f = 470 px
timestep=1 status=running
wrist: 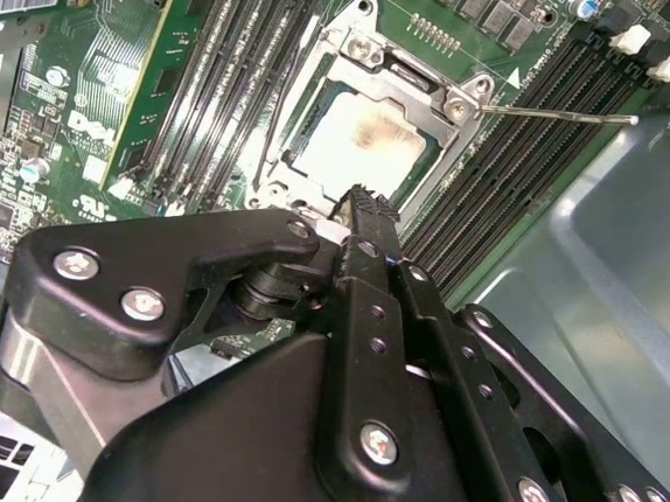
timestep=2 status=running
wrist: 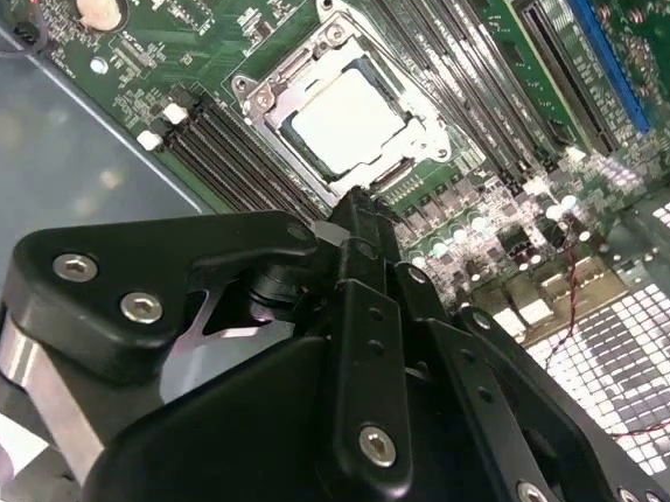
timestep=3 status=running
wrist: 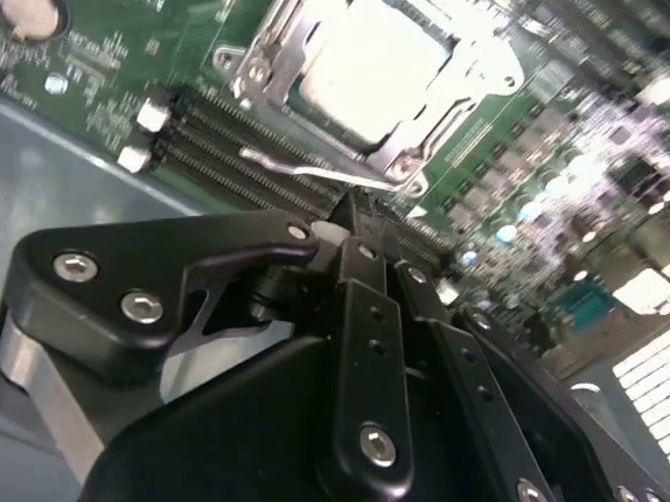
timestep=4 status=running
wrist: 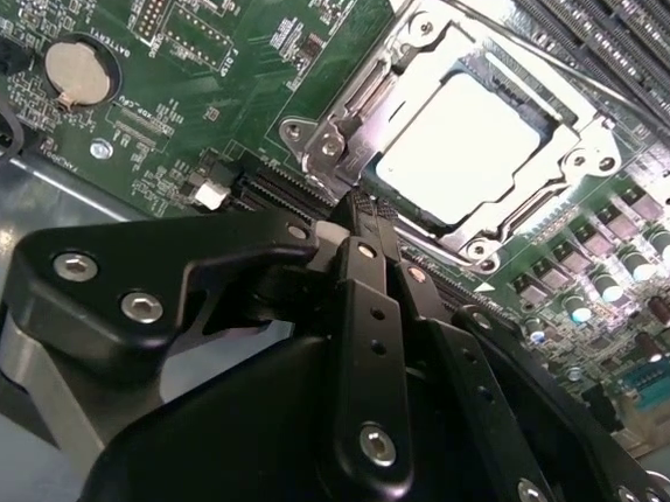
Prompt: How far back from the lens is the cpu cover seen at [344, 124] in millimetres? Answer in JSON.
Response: {"value_mm": 150}

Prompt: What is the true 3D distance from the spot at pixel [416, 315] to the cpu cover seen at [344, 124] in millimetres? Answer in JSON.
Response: {"value_mm": 73}

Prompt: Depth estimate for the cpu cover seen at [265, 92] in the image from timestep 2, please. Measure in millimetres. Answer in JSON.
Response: {"value_mm": 224}

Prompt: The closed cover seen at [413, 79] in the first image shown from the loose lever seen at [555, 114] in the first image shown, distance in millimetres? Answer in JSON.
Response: {"value_mm": 60}

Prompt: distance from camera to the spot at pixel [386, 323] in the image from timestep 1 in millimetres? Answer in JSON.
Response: {"value_mm": 91}

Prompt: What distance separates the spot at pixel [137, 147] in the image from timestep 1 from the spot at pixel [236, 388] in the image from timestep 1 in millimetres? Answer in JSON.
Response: {"value_mm": 140}

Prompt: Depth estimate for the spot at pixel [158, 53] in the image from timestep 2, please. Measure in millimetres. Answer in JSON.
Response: {"value_mm": 220}

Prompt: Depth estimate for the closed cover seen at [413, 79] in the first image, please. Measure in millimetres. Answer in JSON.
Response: {"value_mm": 179}

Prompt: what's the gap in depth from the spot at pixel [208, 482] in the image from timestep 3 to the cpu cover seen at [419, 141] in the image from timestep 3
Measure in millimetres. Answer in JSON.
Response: {"value_mm": 131}

